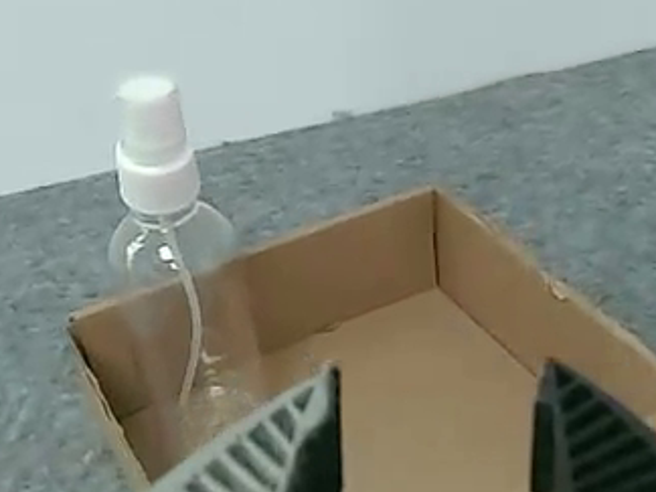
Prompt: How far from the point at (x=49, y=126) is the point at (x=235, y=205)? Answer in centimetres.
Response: About 10.6 cm apart.

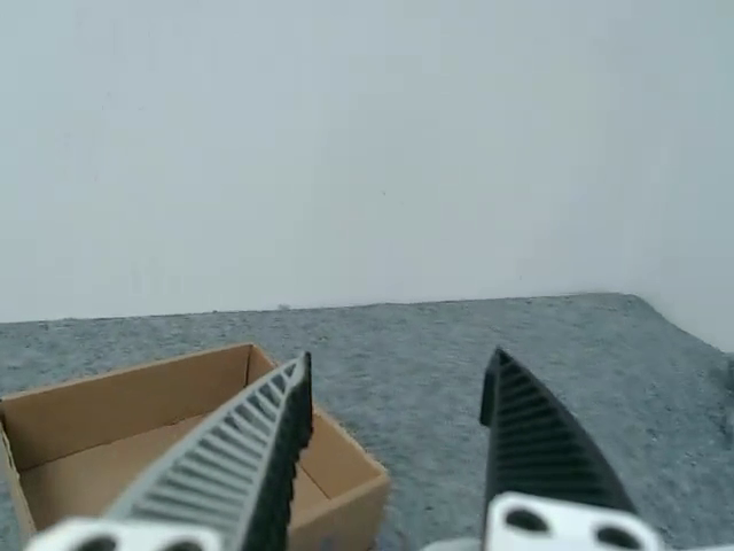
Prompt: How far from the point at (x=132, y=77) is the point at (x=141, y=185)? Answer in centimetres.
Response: About 9.8 cm apart.

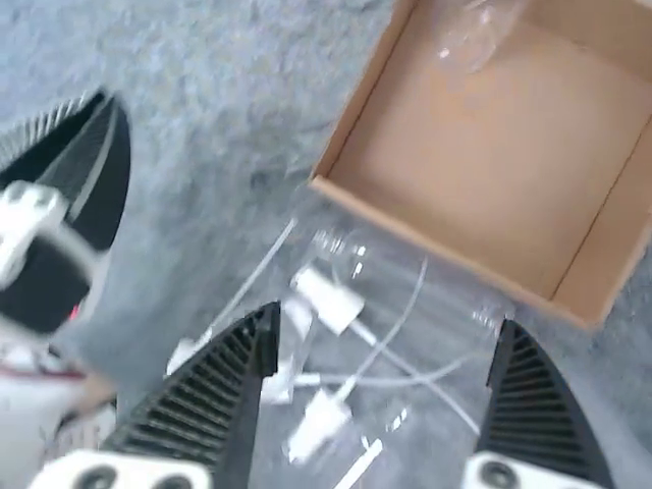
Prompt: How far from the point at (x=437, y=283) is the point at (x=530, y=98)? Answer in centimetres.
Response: About 12.4 cm apart.

